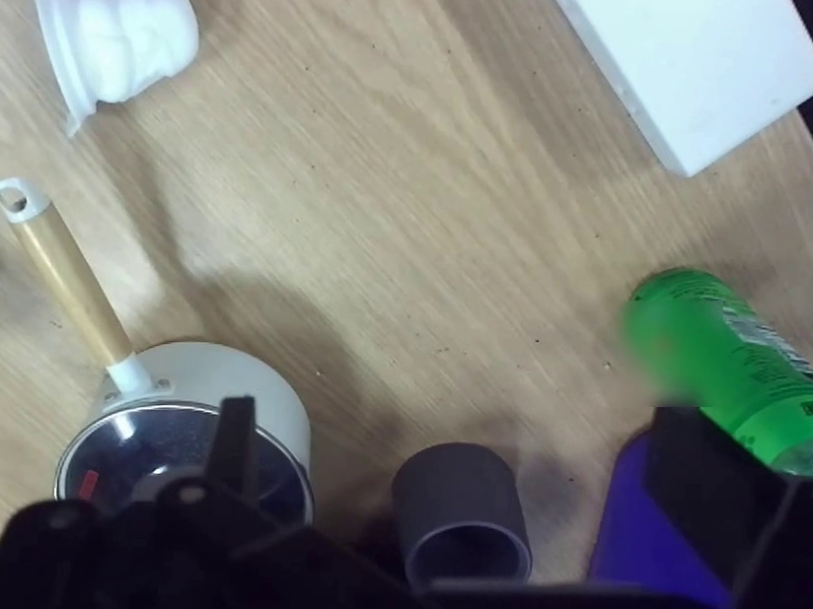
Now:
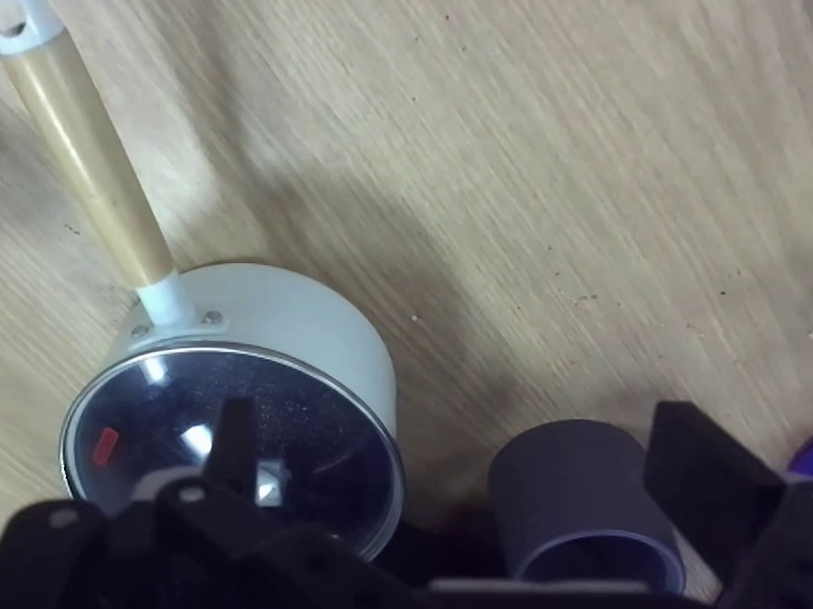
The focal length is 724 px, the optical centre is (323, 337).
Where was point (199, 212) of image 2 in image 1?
[151, 306]
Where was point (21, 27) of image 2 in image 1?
[22, 204]
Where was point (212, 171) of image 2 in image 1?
[158, 277]
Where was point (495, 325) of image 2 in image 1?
[379, 375]
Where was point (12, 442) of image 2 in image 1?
[11, 495]
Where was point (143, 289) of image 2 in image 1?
[111, 367]
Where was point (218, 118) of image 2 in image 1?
[160, 240]
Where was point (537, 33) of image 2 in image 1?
[375, 174]
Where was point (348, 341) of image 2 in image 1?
[265, 394]
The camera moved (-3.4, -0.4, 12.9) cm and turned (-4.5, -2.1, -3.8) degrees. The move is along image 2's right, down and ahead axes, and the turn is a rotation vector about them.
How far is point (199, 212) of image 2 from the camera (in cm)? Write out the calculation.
Match in image 1: (151, 306)
Lens distortion: small
With the camera's turn undone = (151, 306) rotated by (4.5, 2.1, 3.8) degrees = (182, 239)
Disparity in y = 239 - 212 = 27 px
Pixels from centre = 239 - 337 = -98 px
Depth = (focal length * move down - pixels from centre * move ahead) / disparity = (724 * (-0.4) - (-98) * 12.9) / 27 = (-289.6 - (-1264.2)) / 27 = 974.6 / 27 = 36.1 cm
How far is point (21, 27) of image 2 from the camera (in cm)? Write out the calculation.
Match in image 1: (22, 204)
Lens distortion: small
With the camera's turn undone = (22, 204) rotated by (4.5, 2.1, 3.8) degrees = (59, 128)
Disparity in y = 128 - 27 = 101 px
Pixels from centre = 128 - 337 = -209 px
Depth = (focal length * move down - pixels from centre * move ahead) / disparity = (724 * (-0.4) - (-209) * 12.9) / 101 = (-289.6 - (-2696.1)) / 101 = 2406.5 / 101 = 23.8 cm
